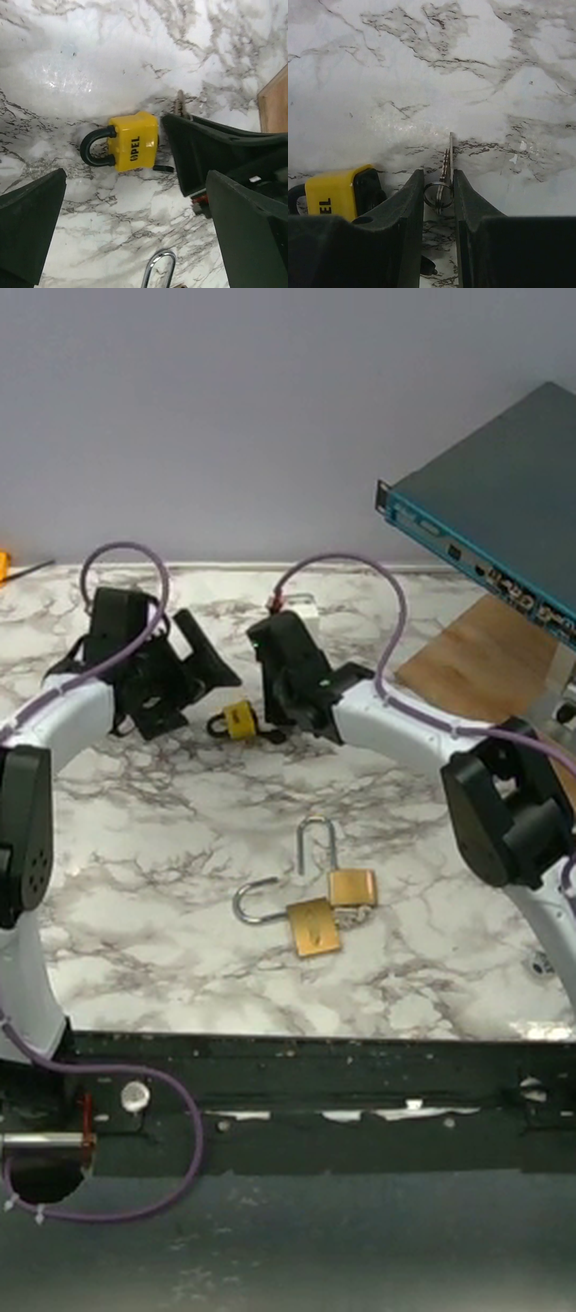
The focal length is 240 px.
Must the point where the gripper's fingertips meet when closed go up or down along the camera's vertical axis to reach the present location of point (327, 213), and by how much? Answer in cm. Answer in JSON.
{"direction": "down", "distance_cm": 1.8}

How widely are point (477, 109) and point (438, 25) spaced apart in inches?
2.36

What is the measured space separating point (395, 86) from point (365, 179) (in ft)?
0.204

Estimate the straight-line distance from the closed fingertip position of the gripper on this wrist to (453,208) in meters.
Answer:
0.023

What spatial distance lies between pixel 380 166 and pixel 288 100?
0.080 metres

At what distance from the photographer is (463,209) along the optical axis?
0.086m

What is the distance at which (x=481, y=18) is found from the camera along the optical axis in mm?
146

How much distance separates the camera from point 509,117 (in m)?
0.145

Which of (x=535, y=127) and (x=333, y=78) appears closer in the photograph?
(x=535, y=127)

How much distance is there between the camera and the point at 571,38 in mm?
138

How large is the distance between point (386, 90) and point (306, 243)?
134mm

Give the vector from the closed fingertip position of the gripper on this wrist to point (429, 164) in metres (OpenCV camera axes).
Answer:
(-0.007, -0.007, 0.006)

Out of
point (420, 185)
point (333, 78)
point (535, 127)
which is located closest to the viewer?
point (420, 185)

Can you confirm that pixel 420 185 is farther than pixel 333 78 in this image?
No

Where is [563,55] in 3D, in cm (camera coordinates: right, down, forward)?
(8.1, -5.5, 13.9)

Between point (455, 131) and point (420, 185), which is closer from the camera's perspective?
point (420, 185)

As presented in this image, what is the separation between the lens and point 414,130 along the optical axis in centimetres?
15.6

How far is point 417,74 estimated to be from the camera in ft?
0.507

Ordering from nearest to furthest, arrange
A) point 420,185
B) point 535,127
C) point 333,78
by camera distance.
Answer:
point 420,185 → point 535,127 → point 333,78

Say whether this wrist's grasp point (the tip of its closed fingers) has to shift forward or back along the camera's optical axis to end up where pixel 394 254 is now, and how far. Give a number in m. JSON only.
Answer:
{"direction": "back", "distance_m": 0.082}

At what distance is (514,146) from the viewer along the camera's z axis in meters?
0.145

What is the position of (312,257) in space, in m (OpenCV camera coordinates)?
(-0.017, 0.017, 0.036)

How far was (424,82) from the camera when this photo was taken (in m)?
0.154

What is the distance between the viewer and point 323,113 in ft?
0.545

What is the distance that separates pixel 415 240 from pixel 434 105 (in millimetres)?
84

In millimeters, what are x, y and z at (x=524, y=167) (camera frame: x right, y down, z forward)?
(58, 15, 145)

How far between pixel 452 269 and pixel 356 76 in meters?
0.144
